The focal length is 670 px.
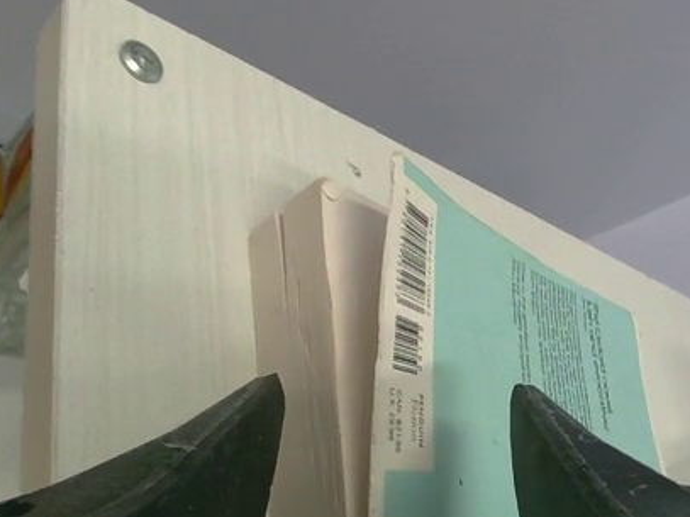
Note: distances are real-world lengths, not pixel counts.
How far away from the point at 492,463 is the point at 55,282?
115 mm

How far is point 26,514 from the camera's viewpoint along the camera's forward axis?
2.96 inches

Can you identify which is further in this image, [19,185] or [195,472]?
[19,185]

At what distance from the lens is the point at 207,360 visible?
16.0 cm

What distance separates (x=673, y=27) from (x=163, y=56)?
0.457m

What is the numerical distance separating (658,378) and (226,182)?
298 mm

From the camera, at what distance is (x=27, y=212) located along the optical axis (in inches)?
8.84

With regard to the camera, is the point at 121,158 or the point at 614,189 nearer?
the point at 121,158

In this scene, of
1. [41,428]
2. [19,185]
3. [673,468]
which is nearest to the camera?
[41,428]

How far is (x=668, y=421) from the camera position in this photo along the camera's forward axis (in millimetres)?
356

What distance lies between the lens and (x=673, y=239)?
31.31 inches

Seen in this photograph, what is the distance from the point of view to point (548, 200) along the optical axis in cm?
76.4

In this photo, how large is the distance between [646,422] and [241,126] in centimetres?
20.6

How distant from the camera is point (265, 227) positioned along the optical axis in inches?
7.42

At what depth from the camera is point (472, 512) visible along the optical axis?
6.30 inches

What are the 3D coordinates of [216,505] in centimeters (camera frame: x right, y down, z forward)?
(-2.0, 3.9, 10.4)

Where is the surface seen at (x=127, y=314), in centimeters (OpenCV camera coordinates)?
(-4.7, 1.3, 15.1)

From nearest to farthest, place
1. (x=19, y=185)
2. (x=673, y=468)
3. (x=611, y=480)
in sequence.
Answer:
1. (x=611, y=480)
2. (x=19, y=185)
3. (x=673, y=468)

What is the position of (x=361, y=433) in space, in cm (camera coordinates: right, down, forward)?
(0.4, 4.0, 14.9)

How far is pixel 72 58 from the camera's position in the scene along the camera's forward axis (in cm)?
17.0

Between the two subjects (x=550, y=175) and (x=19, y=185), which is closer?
(x=19, y=185)

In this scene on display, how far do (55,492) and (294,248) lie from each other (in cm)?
9.8
